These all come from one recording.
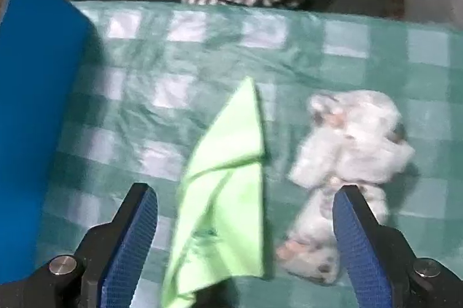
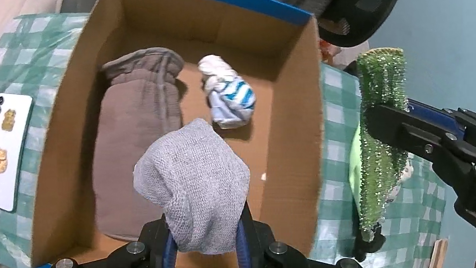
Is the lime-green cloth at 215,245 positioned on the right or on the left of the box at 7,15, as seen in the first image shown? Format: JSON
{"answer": "right"}
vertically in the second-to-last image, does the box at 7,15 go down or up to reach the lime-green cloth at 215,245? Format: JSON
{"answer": "down"}
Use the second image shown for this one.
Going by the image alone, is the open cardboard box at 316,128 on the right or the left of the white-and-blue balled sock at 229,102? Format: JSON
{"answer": "right"}
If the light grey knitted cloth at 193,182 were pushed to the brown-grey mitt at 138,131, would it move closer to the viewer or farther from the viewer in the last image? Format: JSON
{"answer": "farther"}
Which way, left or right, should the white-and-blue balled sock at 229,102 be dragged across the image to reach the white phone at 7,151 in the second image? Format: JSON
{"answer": "left"}
